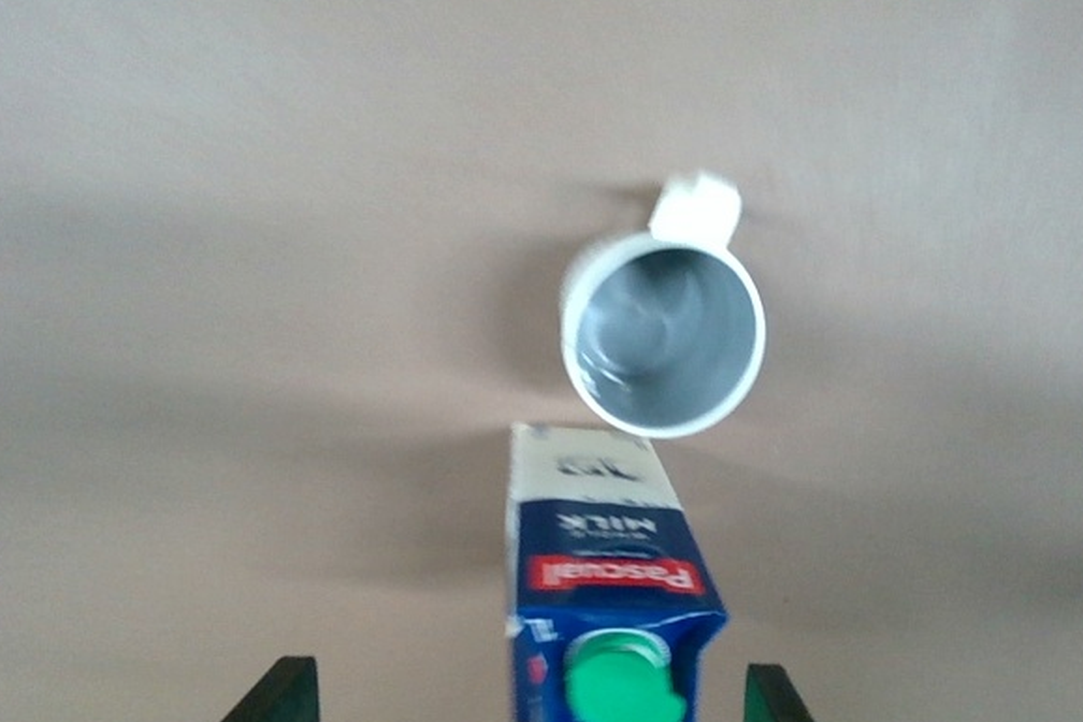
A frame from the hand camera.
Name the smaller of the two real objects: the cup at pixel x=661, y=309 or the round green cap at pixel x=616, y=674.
the round green cap
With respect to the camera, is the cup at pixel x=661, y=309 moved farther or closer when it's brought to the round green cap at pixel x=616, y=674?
closer
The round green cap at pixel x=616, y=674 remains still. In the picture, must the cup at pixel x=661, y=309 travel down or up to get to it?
down
